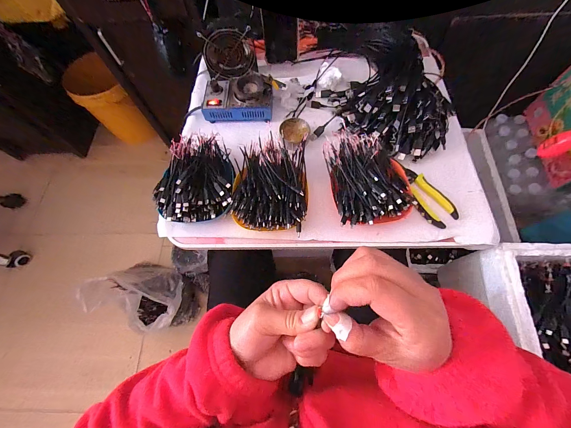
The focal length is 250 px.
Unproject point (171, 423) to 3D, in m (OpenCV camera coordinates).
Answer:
(-0.104, 0.190, 0.230)

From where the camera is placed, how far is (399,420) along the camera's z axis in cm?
21.4

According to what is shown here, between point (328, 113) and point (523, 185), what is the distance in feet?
2.39

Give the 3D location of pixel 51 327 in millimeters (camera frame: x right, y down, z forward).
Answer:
(-855, 415, 928)

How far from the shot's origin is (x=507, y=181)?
2.648 feet

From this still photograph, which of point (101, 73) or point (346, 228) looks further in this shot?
point (101, 73)

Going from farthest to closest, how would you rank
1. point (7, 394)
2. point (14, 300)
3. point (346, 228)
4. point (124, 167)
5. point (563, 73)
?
point (124, 167), point (14, 300), point (7, 394), point (563, 73), point (346, 228)

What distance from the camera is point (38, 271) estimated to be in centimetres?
105.0

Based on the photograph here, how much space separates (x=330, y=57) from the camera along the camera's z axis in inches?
24.50

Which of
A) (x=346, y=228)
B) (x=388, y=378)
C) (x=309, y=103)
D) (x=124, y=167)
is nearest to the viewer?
(x=388, y=378)

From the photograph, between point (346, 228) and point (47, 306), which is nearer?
point (346, 228)

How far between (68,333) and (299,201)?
1.05 meters

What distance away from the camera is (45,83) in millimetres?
854

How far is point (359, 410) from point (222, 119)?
1.804 feet

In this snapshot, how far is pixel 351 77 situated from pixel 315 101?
10.7 cm

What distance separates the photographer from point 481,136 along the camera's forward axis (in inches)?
33.39

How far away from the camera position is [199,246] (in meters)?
0.47

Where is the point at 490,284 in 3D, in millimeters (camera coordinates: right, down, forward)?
(370, 127, 460)

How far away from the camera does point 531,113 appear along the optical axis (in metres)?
0.83

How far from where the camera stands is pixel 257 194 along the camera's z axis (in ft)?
1.40

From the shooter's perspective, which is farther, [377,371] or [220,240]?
[220,240]

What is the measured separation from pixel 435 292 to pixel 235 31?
0.63 meters

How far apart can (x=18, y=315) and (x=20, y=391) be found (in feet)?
0.85
